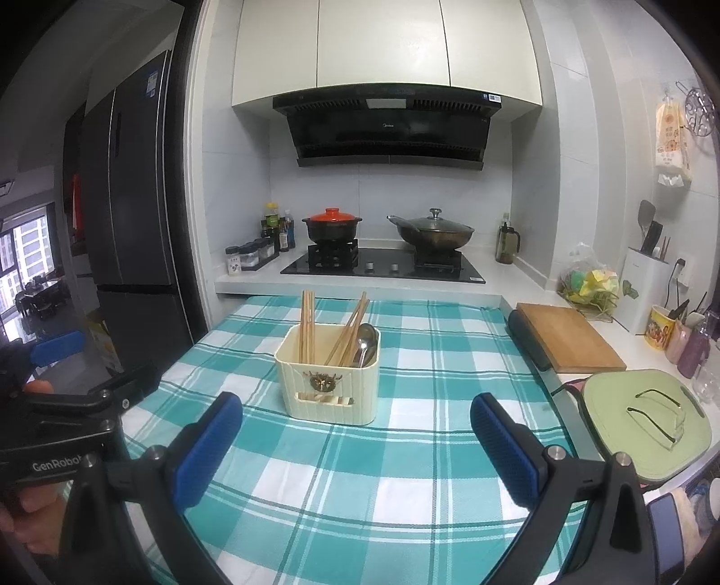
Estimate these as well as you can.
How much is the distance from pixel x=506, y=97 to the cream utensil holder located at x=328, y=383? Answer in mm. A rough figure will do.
1134 millimetres

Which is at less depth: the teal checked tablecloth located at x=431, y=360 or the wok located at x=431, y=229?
the teal checked tablecloth

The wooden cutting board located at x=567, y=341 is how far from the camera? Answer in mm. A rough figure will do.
488 millimetres

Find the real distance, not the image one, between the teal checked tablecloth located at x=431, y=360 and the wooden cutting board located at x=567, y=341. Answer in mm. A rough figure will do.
330 millimetres

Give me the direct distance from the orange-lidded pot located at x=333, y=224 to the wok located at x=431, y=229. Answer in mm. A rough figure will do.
376 millimetres

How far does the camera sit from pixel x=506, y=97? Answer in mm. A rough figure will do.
689 millimetres

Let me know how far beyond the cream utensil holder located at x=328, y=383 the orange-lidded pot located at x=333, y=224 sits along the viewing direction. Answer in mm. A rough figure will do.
638 millimetres

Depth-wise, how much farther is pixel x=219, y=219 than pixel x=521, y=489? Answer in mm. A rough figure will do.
874 millimetres

